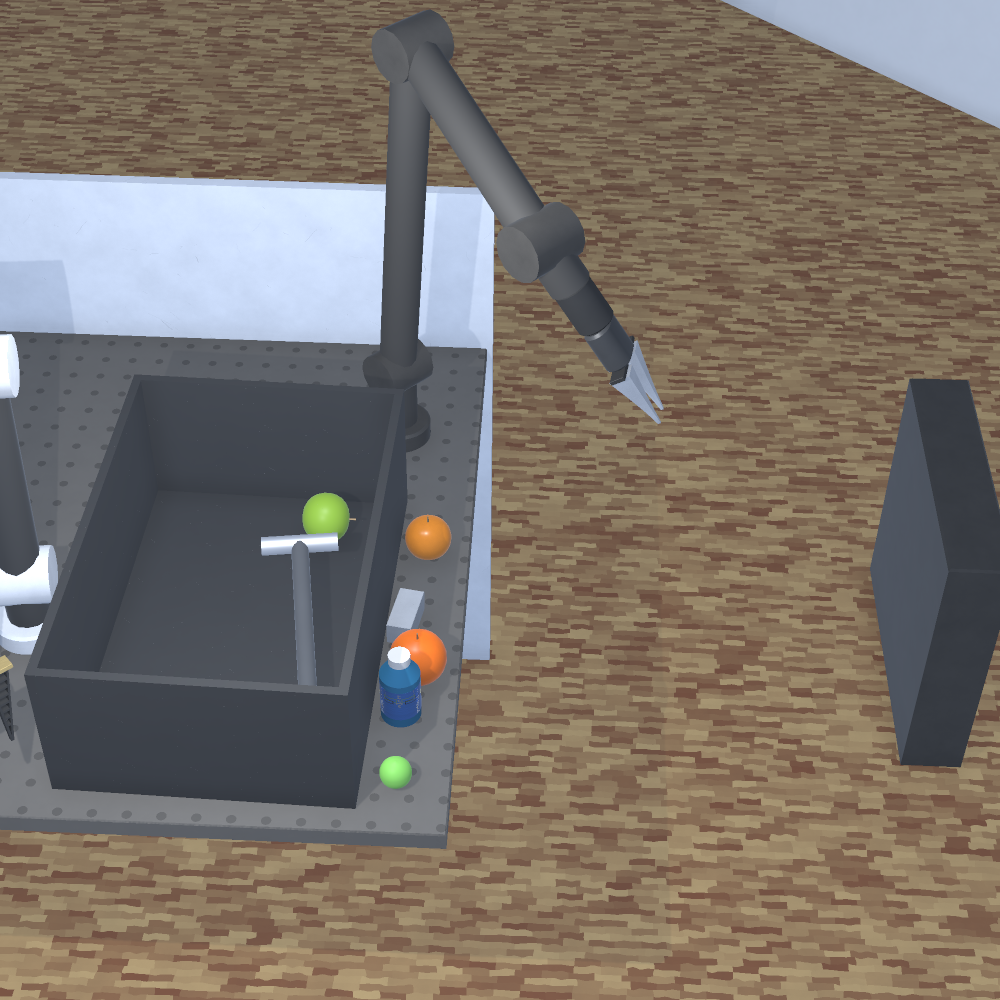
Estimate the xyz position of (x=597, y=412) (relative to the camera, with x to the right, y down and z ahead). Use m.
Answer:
(0.227, -0.204, 4.165)

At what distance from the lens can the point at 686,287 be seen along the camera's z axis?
4.542 metres

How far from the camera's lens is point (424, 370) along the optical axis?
9.130ft

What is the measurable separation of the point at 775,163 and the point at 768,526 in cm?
150.2

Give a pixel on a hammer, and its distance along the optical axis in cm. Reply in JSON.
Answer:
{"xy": [302, 591], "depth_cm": 250.2}

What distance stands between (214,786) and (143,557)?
1.572ft

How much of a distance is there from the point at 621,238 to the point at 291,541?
234.4 centimetres

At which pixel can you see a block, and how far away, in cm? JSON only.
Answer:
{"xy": [405, 613], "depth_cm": 253.7}

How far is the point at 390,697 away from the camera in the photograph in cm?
238.9

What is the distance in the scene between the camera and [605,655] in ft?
11.785

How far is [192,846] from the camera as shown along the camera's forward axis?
323.2 centimetres

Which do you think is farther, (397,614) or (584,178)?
(584,178)

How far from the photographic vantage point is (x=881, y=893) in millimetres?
3172

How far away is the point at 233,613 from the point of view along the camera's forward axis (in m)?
2.578

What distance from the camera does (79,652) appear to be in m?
2.388

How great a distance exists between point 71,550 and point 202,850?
103.5 centimetres

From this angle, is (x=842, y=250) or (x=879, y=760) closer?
(x=879, y=760)

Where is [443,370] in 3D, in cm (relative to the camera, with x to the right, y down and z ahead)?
(-9.5, -21.8, 301.1)

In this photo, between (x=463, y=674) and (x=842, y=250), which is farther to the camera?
(x=842, y=250)
